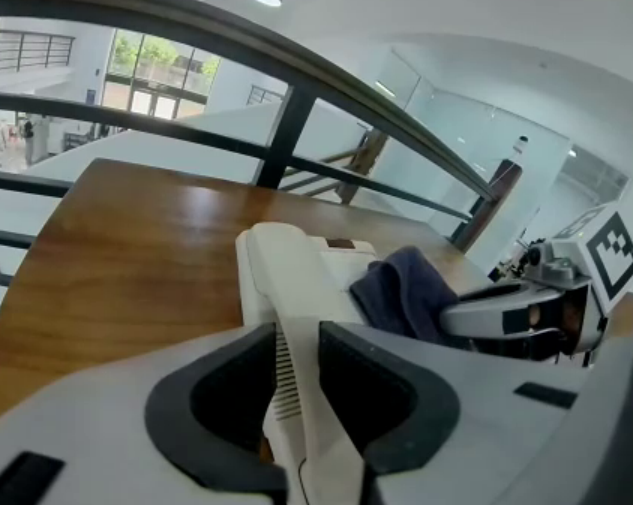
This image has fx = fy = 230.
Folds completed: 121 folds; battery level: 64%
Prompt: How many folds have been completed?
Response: 121 folds

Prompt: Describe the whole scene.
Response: A gripper with black fingers reaches over a brown wooden surface holding a long off-white object and a dark folded cloth. Another robotic gripper with a black-and-white patterned marker is on the right. Behind a dark railing is a bright, white-walled interior with large windows.

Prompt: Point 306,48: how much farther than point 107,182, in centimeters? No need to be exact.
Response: Around 9 cm deeper.

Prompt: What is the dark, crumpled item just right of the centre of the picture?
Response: A dark blue cloth

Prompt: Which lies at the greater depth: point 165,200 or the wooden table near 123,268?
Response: The more distant is point 165,200.

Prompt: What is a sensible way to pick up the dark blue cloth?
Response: Pinch a raised fold and lift

